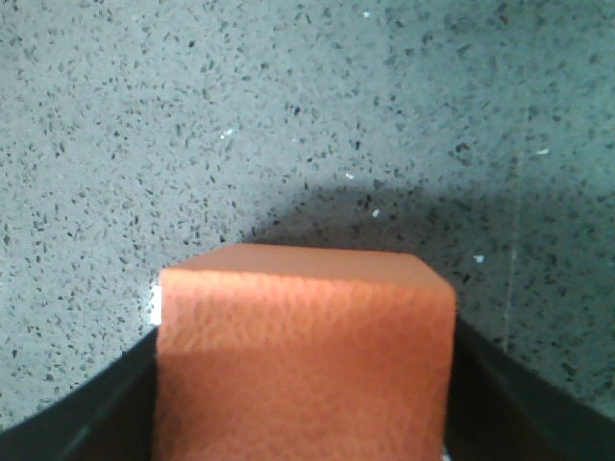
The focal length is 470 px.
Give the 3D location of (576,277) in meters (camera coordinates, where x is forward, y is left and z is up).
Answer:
(0.145, -0.083, -0.018)

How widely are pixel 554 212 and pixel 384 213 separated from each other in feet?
0.167

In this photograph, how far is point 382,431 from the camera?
0.095 meters

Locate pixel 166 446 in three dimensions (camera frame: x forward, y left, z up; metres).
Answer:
(0.085, 0.024, -0.040)

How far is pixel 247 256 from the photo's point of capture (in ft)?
0.408

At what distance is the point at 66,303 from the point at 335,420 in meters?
0.122

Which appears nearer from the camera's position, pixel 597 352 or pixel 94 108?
pixel 597 352

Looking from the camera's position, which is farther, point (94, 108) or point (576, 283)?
point (94, 108)

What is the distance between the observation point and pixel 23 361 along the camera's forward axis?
178mm

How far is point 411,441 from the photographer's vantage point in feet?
0.311

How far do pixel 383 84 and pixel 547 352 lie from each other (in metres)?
0.098

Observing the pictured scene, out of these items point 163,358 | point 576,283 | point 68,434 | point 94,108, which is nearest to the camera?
point 68,434

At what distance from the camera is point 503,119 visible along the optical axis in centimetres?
14.6

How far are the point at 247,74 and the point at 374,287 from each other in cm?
9.4

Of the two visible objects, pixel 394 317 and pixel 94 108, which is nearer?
pixel 394 317

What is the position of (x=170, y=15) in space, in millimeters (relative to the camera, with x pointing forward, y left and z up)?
(162, 45, 69)

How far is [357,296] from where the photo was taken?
96mm

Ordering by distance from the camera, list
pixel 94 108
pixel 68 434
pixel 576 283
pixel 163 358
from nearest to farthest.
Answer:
pixel 68 434 < pixel 163 358 < pixel 576 283 < pixel 94 108

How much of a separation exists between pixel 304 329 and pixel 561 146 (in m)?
0.101

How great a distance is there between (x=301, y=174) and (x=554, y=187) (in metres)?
0.078

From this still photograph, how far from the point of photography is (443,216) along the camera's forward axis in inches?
5.93

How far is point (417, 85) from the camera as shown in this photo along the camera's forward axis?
0.492 feet

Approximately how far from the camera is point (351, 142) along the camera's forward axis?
154 millimetres
